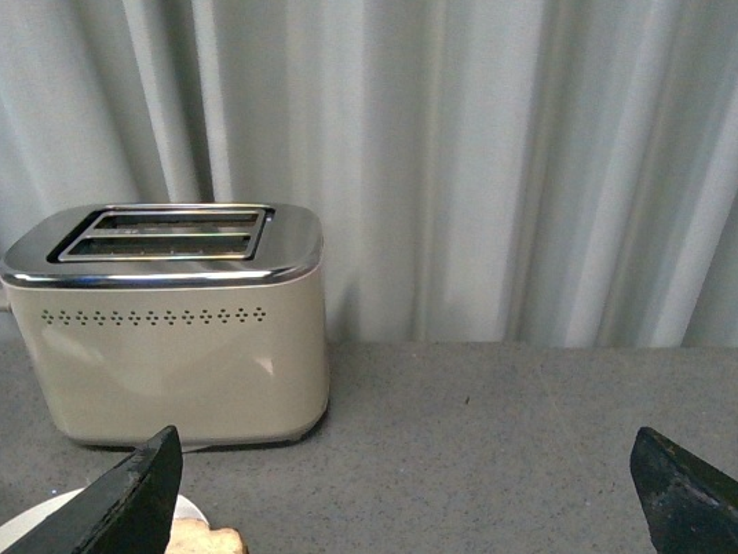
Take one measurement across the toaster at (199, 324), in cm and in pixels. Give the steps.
True span ≈ 23.6 cm
Edge pixels: (21, 333), (323, 318)
Span in pixels = sqrt((323 - 21)^2 + (333 - 318)^2) = 302 px
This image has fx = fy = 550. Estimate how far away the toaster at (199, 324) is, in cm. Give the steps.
Distance = focal length * true span / span in pixels = 550 * 23.6 / 302 = 43.0 cm
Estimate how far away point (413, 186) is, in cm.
59.4
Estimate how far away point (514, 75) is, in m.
0.497
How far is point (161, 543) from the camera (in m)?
0.090
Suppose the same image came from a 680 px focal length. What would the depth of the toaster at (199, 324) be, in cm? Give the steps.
Distance = focal length * true span / span in pixels = 680 * 23.6 / 302 = 53.1 cm
